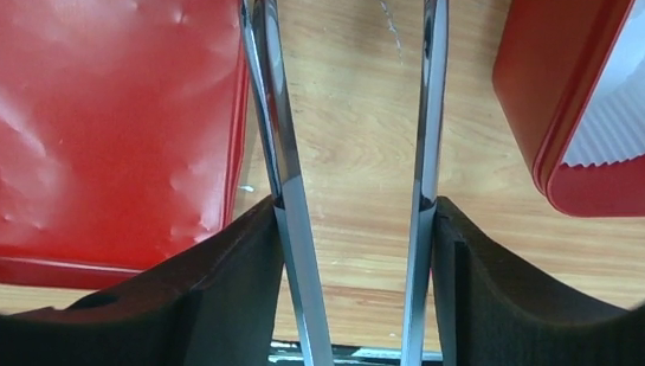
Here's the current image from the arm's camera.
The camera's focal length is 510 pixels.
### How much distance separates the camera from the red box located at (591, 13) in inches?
Approx. 4.8 inches

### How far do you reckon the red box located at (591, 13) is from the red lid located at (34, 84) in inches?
Approx. 7.4 inches

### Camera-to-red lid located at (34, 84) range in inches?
Approx. 7.7 inches

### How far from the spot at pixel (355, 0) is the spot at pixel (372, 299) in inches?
Approx. 7.6 inches

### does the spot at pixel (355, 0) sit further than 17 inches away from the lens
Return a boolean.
False

